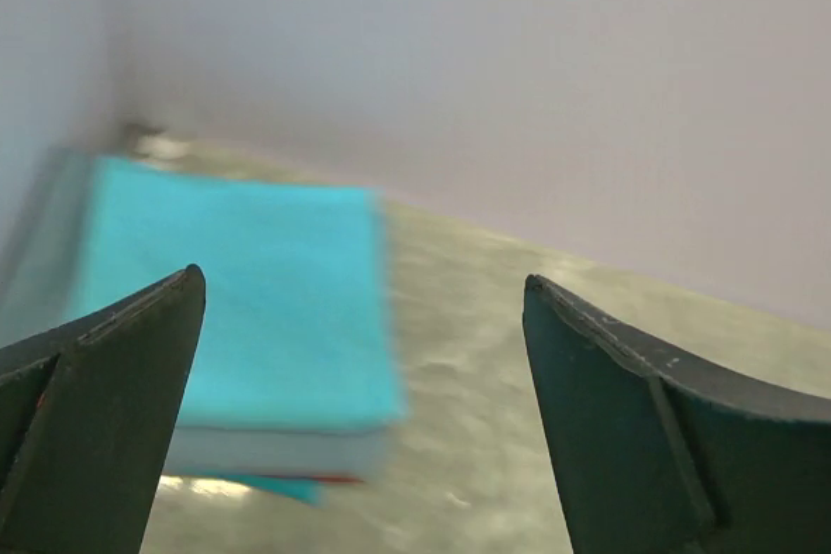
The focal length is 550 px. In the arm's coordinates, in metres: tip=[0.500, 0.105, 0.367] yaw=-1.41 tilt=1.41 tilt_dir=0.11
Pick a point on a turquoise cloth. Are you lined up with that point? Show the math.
Turquoise cloth: pixel (293, 355)
Going straight down, the gripper lands at: (265, 428)
Error right in the picture ≈ 0.014 m
Error up in the picture ≈ 0.049 m
Picture right, in the arm's axes = (cos(yaw), sin(yaw)) = (cos(-1.41), sin(-1.41)) = (0.160, -0.987)
Picture up, in the arm's axes = (-sin(yaw), cos(yaw)) = (0.987, 0.160)
Move = error right × picture right + error up × picture up = 0.014 × (0.160, -0.987) + 0.049 × (0.987, 0.160) = (0.051, -0.006) m
Goal = tip + move = (0.500, 0.105) + (0.051, -0.006) = (0.551, 0.099) m
Length of the move = √(0.051² + (-0.006)²) = 0.051 m
Lined up (within 0.02 m)? 0.051 ≥ 0.02, so no
